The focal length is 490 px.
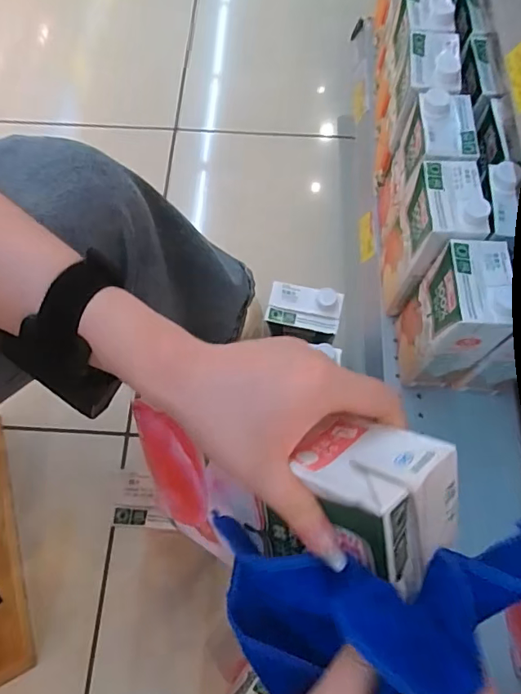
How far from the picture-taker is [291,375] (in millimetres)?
223

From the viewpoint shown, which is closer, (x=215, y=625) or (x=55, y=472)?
(x=215, y=625)

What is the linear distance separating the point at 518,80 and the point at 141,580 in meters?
0.741

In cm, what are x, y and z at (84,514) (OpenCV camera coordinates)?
(-25.1, 23.9, 69.7)

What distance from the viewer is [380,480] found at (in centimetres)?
20.3

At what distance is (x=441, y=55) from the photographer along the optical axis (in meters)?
0.560

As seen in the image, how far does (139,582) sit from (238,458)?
0.554 metres

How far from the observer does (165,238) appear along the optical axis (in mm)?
432

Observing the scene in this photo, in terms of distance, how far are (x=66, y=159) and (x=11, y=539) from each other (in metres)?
0.584

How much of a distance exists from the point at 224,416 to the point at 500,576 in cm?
14.0

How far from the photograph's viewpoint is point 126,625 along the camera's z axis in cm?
66.1

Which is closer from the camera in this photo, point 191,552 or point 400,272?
point 400,272

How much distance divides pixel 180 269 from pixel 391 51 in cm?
48.5

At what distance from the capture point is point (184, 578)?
67.0cm

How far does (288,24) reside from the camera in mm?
1437

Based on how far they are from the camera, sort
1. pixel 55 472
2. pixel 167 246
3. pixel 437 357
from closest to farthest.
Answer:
pixel 167 246
pixel 437 357
pixel 55 472

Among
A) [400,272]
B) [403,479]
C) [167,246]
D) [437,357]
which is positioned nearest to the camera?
[403,479]

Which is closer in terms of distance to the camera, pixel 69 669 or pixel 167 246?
pixel 167 246

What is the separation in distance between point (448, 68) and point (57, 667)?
2.894 feet

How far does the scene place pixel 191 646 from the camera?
65.0 centimetres

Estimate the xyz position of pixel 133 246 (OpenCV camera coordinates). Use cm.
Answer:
(-8.9, -7.0, 34.4)

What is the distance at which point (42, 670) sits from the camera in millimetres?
638

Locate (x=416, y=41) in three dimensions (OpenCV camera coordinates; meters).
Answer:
(0.186, -0.365, 0.582)
